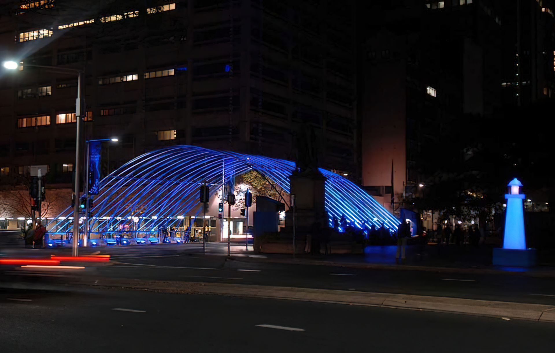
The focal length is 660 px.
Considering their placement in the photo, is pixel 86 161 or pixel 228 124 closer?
pixel 86 161

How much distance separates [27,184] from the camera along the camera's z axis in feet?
242

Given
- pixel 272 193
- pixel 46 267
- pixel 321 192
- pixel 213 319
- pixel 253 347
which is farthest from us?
pixel 272 193

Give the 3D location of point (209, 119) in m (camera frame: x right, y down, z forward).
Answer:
(-8.14, -6.86, 78.38)

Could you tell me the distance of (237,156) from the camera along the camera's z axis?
184ft

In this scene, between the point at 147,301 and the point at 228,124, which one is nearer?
the point at 147,301

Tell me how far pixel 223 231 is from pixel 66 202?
1890cm

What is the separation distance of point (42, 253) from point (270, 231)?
13128 mm

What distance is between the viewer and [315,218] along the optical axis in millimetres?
36469

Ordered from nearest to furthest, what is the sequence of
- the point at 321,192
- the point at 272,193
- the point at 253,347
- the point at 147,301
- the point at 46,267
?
the point at 253,347 < the point at 147,301 < the point at 46,267 < the point at 321,192 < the point at 272,193

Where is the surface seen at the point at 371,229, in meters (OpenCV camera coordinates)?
(7.50, 4.22, 52.41)

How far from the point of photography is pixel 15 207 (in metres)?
75.3

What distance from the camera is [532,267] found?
85.3ft

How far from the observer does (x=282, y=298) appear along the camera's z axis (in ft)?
50.8

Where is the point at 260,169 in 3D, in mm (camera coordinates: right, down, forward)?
(-1543, -625, 57844)

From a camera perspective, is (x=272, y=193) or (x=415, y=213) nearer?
(x=415, y=213)

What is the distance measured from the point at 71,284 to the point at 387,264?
1313 cm

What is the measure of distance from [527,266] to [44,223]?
5875 cm

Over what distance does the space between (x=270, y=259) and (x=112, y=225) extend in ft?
106

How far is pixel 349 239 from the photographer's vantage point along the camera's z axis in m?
37.4

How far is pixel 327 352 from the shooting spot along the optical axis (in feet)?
29.8

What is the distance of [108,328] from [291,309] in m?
4.13

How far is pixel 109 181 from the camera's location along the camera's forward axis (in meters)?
54.9
